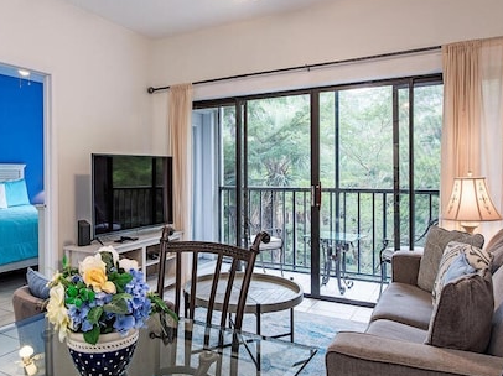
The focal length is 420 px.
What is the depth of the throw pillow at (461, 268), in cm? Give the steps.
Endpoints: (433, 302), (487, 254)
Real size ≈ 32.9 cm
Apparent size = √((487 - 433)² + (302 - 254)²) = 72 px
Depth = focal length × real size / apparent size = 420 × 32.9 / 72 = 191.9 cm
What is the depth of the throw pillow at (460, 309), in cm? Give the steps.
Endpoints: (476, 273), (476, 352)
Real size ≈ 27.1 cm
Apparent size = 352 - 273 = 79 px
Depth = focal length × real size / apparent size = 420 × 27.1 / 79 = 144.1 cm
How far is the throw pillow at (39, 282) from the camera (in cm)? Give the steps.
Endpoints: (27, 268), (46, 299)
Real size ≈ 17.5 cm
Apparent size = √((46 - 27)² + (299 - 268)²) = 36 px
Depth = focal length × real size / apparent size = 420 × 17.5 / 36 = 204.2 cm
